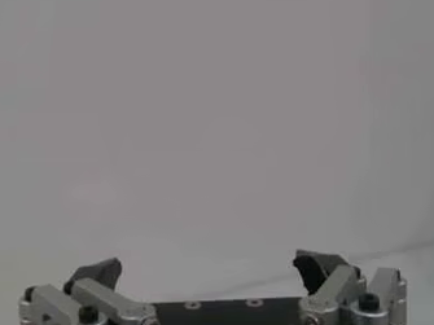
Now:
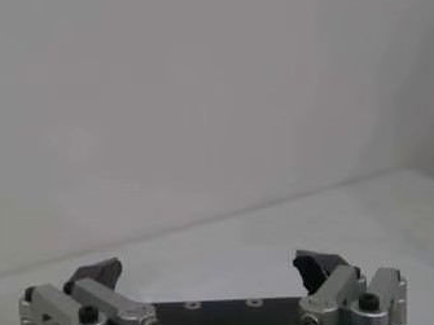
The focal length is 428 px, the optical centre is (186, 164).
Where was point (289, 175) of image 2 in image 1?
[341, 239]
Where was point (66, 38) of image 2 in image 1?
[105, 92]
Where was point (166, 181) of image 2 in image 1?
[206, 242]
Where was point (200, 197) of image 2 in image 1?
[242, 259]
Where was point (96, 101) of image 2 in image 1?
[134, 157]
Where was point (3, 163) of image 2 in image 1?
[37, 219]
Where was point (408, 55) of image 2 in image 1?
out of view
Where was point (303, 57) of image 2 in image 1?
[359, 114]
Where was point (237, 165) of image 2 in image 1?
[284, 226]
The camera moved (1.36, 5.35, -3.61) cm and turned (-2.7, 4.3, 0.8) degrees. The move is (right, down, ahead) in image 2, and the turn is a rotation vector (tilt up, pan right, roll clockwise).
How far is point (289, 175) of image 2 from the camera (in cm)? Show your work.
Match in image 1: (341, 239)
Lens distortion: small
With the camera's turn undone = (341, 239) rotated by (2.7, -4.3, -0.8) degrees = (305, 215)
Shift in y = 215 - 175 = 40 px
Pixels from centre = 215 - 164 = 51 px
Depth = (focal length * move down - pixels from centre * move ahead) / shift = (428 * 5.35 - 51 * (-3.61)) / 40 = (2289.8 - (-184.11)) / 40 = 2473.91 / 40 = 61.8 cm
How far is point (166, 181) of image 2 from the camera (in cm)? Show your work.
Match in image 1: (206, 242)
Lens distortion: small
With the camera's turn undone = (206, 242) rotated by (2.7, -4.3, -0.8) degrees = (175, 221)
Shift in y = 221 - 181 = 40 px
Pixels from centre = 221 - 164 = 57 px
Depth = (focal length * move down - pixels from centre * move ahead) / shift = (428 * 5.35 - 57 * (-3.61)) / 40 = (2289.8 - (-205.77)) / 40 = 2495.57 / 40 = 62.4 cm
